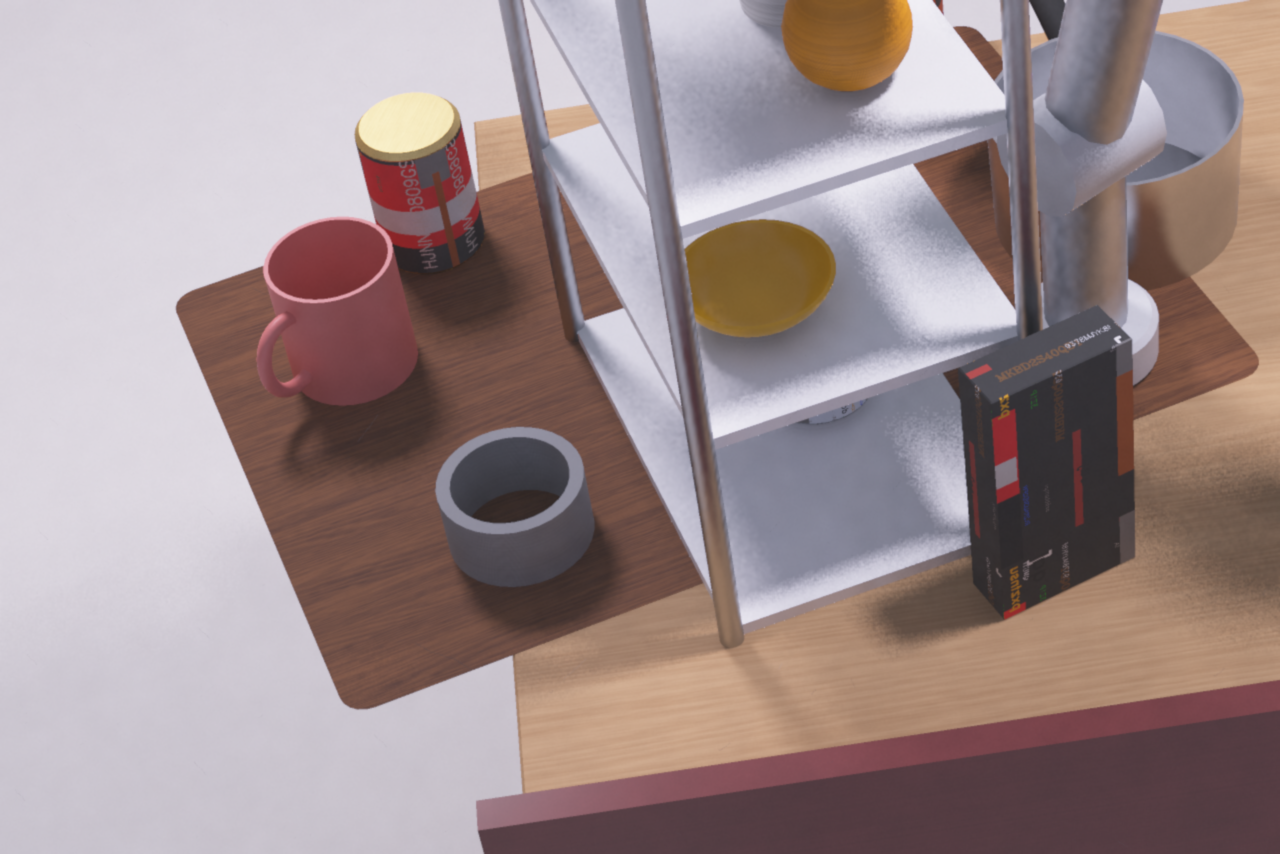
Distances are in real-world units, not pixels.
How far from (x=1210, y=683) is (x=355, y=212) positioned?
158.4 centimetres

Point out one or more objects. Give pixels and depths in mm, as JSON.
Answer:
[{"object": "box", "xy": [1049, 460], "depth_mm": 1659}, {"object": "can", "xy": [420, 181], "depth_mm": 1968}]

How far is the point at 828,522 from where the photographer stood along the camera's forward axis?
70.66 inches

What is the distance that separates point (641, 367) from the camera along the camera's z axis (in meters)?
1.92

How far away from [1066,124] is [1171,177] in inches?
6.44

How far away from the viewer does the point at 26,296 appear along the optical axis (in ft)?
10.00

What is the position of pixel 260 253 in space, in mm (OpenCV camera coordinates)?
(-401, -183, 3048)

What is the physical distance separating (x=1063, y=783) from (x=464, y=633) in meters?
0.43

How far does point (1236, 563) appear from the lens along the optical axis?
1.74 meters

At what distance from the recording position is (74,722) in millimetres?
2602

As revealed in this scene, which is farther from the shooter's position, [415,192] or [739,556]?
[415,192]

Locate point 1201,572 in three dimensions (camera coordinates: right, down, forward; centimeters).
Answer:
(33.8, 8.8, 173.8)

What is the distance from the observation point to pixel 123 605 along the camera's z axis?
270.0 cm

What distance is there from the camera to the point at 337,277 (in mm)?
1974

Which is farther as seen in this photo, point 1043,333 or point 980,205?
point 980,205

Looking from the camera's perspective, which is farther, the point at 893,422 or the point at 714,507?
the point at 893,422

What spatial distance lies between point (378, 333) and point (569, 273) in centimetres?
13.3

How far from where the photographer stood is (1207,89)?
1963mm
